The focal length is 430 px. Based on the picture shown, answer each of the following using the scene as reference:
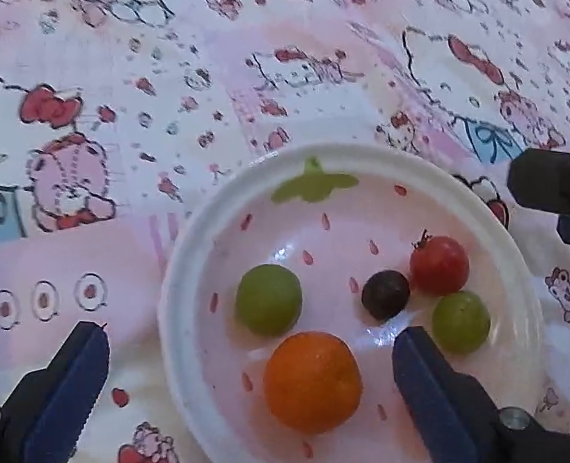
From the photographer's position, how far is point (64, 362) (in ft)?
0.282

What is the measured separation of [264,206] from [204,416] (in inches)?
4.30

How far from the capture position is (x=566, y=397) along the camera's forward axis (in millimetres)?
192

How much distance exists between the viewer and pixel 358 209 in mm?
240

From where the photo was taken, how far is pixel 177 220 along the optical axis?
0.661ft

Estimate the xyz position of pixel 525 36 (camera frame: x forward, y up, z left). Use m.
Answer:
(0.357, 0.195, -0.252)

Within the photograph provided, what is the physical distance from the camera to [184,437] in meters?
0.161

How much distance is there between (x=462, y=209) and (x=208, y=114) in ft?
0.523

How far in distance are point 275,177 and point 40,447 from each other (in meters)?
0.176

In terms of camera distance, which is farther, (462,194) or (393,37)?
(393,37)

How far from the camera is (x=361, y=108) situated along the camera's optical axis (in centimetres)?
26.4

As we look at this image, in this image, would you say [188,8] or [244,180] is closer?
[244,180]

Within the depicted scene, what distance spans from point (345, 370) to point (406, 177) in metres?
0.123

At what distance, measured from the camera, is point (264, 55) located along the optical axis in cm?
28.3

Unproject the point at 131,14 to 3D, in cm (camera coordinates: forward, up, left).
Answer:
(28.0, 16.5, 11.4)

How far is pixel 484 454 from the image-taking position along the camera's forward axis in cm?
6.5

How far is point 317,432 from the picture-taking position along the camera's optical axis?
0.166 meters

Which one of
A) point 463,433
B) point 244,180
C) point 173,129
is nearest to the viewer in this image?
point 463,433

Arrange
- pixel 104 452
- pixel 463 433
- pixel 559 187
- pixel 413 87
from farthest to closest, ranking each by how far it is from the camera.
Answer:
pixel 413 87 → pixel 104 452 → pixel 559 187 → pixel 463 433

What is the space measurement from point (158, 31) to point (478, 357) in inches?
11.74

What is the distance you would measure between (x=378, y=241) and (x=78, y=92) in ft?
0.658

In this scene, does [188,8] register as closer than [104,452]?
No

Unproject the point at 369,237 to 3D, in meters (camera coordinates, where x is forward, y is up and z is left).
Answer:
(0.238, -0.004, -0.047)
